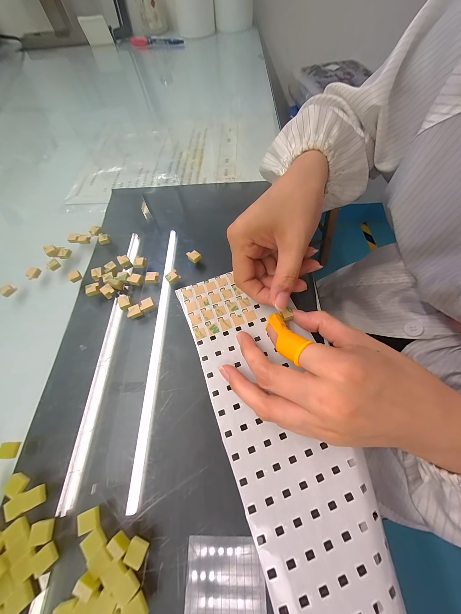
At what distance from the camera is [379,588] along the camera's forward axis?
0.387 ft

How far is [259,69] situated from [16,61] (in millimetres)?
666

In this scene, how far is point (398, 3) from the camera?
69.3 cm

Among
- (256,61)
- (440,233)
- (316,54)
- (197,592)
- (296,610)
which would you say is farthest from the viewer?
(197,592)

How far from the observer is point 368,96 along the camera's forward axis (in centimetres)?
22.2

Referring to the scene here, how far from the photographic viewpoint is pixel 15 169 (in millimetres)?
555

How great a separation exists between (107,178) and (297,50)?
35.14 inches

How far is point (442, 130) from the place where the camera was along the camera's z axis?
18.2 centimetres

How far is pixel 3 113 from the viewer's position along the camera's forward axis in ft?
1.84

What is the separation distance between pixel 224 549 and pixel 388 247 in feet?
8.09

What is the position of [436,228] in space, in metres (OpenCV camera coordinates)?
(0.202, -0.077, 0.211)

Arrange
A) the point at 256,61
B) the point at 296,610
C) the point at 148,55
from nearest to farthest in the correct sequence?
the point at 296,610 → the point at 148,55 → the point at 256,61

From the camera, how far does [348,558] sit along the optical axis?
12.3 cm

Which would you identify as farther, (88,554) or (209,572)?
(209,572)

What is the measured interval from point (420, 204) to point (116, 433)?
3.363 ft

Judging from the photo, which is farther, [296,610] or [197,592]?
[197,592]

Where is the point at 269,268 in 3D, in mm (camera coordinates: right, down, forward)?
(37, -36, 201)

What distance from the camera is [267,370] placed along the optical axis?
0.14 meters

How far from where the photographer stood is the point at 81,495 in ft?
2.22

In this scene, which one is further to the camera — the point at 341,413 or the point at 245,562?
the point at 245,562

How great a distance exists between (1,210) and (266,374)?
84.8 cm

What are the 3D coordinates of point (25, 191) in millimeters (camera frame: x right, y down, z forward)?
(-566, -318, 594)

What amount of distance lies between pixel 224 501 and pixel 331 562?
250.7 cm
